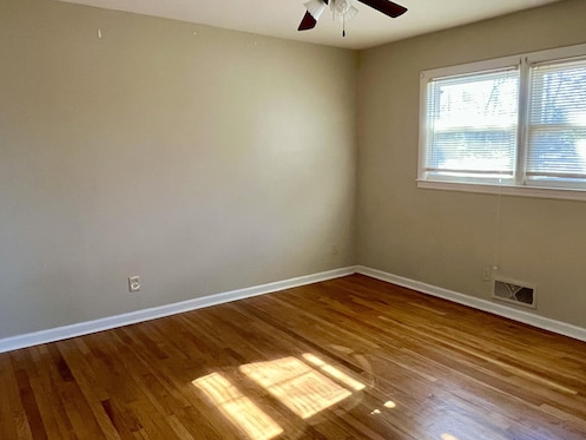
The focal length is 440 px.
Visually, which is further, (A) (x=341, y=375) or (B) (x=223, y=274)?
(B) (x=223, y=274)

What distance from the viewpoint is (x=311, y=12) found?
8.49 feet

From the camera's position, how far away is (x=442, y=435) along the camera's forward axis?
228cm

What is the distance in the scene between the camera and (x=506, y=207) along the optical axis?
3.77 metres

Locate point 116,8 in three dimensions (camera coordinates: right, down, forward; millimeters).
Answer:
(-1379, -1653, 3527)

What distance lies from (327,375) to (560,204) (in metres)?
2.25

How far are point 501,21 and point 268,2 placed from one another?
6.47ft

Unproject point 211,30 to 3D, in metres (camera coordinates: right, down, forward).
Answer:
(-0.72, -1.70, 4.00)

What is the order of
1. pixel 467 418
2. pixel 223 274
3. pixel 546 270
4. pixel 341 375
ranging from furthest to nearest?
pixel 223 274 > pixel 546 270 > pixel 341 375 > pixel 467 418

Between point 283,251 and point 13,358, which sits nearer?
point 13,358

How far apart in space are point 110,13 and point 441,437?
3732 mm

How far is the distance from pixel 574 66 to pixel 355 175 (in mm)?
2485

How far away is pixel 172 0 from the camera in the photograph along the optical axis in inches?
131

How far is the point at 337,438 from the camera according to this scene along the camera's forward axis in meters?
2.30

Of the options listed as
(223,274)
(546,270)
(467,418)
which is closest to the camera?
(467,418)

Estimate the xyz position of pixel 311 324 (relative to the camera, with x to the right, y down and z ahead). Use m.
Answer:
(0.17, 0.89, 3.79)

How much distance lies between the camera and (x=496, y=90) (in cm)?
378

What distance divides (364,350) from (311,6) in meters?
2.36

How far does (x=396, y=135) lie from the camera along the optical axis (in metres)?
4.69

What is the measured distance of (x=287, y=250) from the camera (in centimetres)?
475

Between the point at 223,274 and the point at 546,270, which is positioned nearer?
the point at 546,270

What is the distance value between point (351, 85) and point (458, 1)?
1.84m

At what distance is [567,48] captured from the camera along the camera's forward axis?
3229 mm
